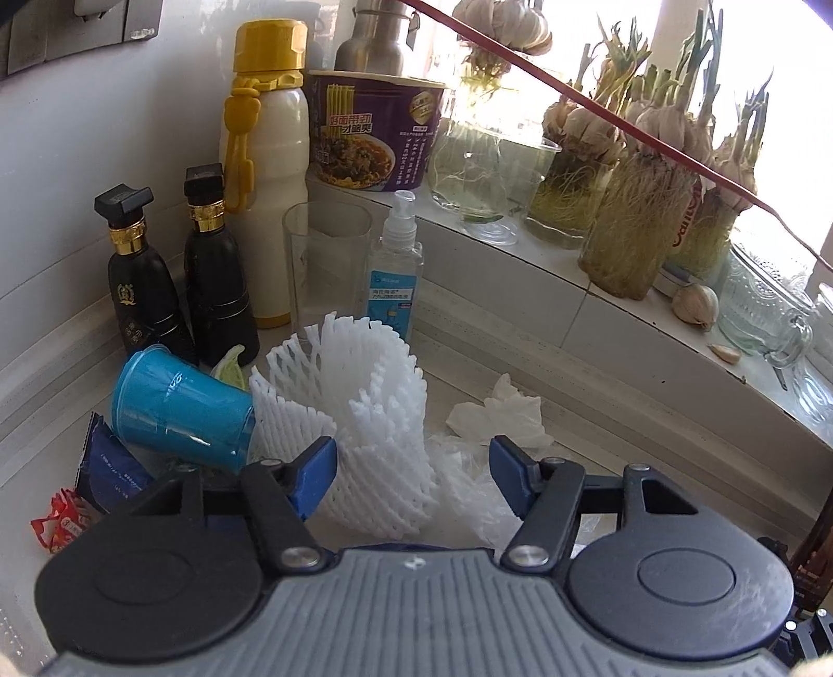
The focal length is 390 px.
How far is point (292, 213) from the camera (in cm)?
25.5
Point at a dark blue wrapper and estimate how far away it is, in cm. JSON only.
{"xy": [107, 469], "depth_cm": 15.4}
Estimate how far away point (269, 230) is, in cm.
25.1
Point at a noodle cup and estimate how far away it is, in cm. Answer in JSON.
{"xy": [375, 136], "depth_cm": 27.2}
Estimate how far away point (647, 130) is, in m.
0.174
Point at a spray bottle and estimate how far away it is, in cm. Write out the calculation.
Location: (396, 266)
Endpoints: (369, 259), (422, 269)
Span in pixels = √((422 − 369)² + (269 − 259)²) = 54 px
True span ≈ 3.6 cm
Depth = focal length × true span ÷ span in pixels = 390 × 3.6 ÷ 54 = 26.0 cm
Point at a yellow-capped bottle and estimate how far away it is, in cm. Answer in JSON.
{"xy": [266, 209], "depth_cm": 24.1}
